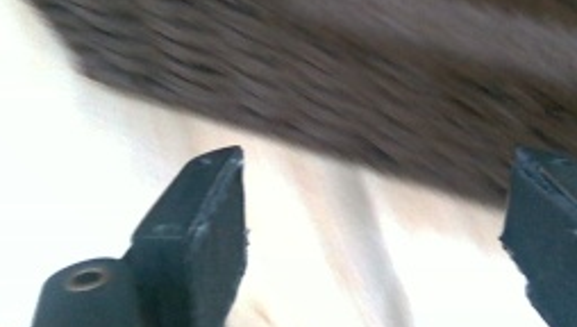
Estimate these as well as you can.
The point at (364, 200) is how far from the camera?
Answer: 17.4 cm.
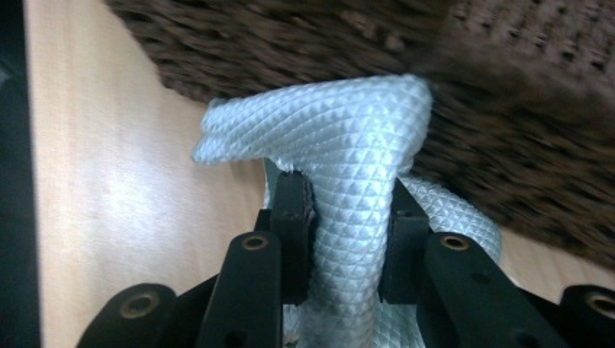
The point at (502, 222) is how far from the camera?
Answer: 11.9 cm.
